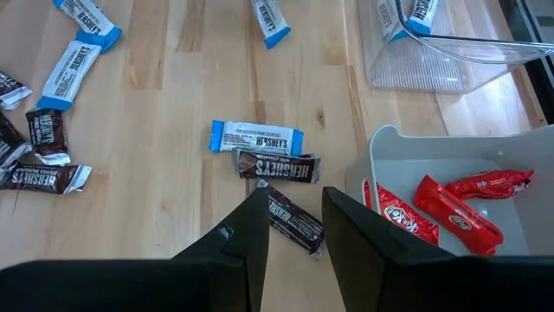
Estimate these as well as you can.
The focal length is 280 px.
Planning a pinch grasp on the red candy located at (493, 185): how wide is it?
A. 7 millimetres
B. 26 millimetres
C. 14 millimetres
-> B
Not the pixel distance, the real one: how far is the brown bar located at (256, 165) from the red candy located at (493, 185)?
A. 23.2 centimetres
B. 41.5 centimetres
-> A
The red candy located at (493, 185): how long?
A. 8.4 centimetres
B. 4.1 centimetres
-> A
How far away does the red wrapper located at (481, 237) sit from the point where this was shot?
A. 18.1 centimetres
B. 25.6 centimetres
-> B
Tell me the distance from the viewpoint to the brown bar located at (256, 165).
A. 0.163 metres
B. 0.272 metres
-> B
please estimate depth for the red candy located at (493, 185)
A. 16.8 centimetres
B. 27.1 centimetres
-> B
